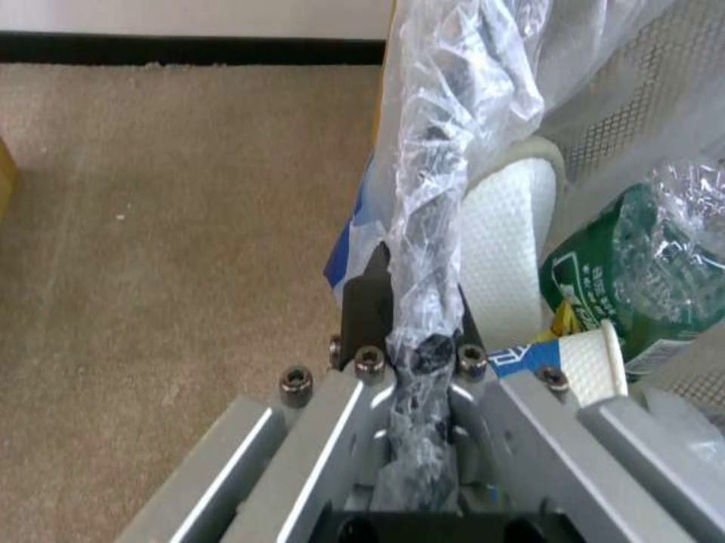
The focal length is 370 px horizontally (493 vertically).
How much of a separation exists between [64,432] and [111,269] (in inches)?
7.31

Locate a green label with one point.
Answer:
[643, 278]

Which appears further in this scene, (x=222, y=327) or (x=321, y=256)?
(x=321, y=256)

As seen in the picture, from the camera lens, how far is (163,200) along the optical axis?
2.041 feet

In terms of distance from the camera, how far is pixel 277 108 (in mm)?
802

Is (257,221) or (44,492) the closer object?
(44,492)

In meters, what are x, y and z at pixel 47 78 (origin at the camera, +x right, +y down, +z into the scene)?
(-0.625, -0.294, 0.724)

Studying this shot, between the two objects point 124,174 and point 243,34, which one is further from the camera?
point 243,34

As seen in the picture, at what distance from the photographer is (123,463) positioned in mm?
424

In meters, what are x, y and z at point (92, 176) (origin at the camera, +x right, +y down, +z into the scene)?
(-0.462, -0.127, 0.624)

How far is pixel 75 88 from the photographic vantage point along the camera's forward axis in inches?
28.38

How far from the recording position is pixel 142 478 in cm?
42.0

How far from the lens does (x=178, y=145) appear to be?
693 mm

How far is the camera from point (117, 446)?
431 mm

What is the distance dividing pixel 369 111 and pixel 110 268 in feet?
1.86

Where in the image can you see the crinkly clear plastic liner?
(434, 188)

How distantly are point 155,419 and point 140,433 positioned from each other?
18 mm

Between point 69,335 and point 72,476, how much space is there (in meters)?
0.15

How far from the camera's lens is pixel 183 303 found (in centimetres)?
53.6
